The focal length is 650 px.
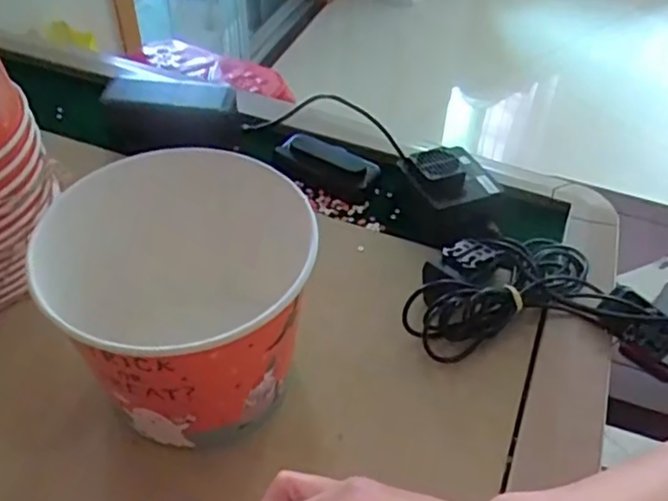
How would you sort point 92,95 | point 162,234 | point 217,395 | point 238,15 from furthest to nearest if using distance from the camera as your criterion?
point 238,15, point 92,95, point 162,234, point 217,395

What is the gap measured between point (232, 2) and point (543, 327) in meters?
2.100

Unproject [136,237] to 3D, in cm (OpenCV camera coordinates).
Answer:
(-12.8, -0.9, 41.7)

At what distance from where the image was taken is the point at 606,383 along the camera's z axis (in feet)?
1.807

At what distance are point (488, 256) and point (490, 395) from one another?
11.1cm

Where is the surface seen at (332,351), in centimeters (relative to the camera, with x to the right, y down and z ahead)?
(-0.1, 7.8, 49.6)

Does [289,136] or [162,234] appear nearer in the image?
[162,234]

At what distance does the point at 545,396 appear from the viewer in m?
0.551

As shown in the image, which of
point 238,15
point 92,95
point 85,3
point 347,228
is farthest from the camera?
point 238,15

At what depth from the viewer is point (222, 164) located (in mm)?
422

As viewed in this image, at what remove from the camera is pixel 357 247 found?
561 mm

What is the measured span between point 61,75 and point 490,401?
2.005 feet

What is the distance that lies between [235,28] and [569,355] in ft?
6.968

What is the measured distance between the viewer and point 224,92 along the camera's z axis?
681mm

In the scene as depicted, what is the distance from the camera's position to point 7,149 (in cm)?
45.9

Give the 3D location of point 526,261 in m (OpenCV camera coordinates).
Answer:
(0.157, 0.009, 0.526)

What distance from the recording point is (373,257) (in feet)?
1.829

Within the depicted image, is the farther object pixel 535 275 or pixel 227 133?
pixel 227 133

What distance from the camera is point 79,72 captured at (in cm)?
75.4

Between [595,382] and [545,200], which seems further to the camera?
[545,200]

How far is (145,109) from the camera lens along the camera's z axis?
2.163ft

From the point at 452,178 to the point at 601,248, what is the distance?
162 millimetres

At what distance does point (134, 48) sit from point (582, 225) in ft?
3.973
